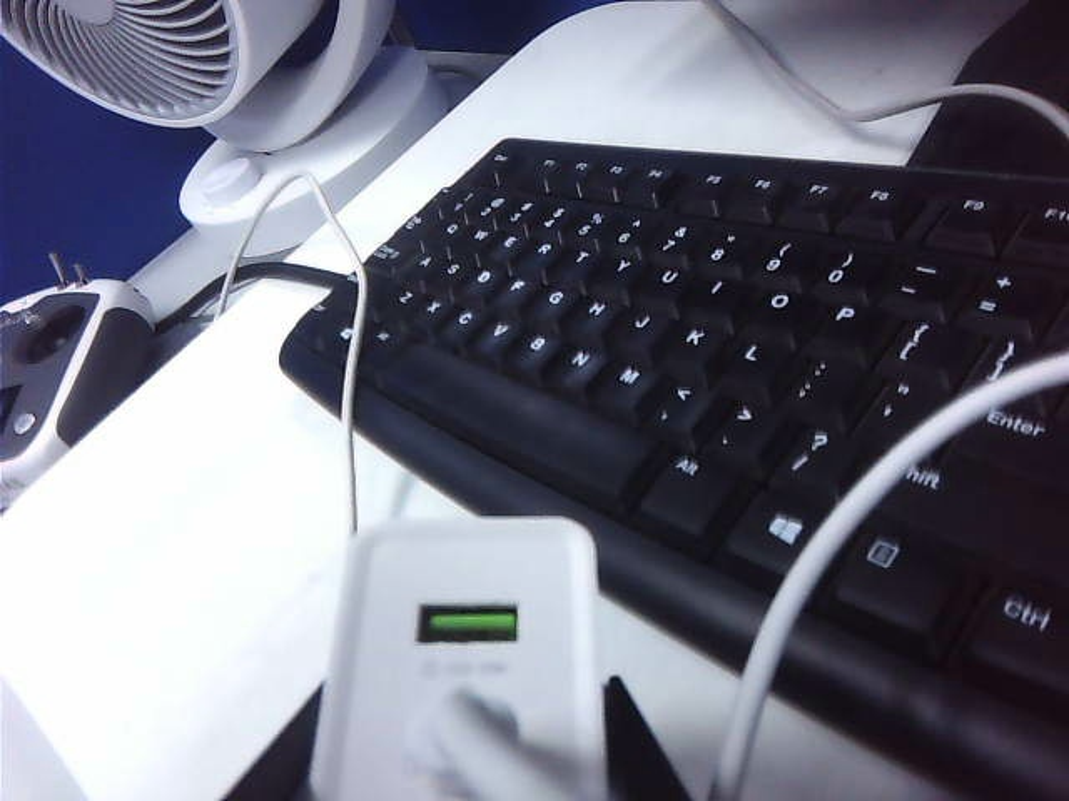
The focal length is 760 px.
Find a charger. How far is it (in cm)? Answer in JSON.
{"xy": [461, 661], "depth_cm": 8.8}
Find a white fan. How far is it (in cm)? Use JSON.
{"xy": [202, 74], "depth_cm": 44.2}
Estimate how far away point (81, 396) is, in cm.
43.0
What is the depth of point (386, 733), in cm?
8.4
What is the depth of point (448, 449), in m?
0.23
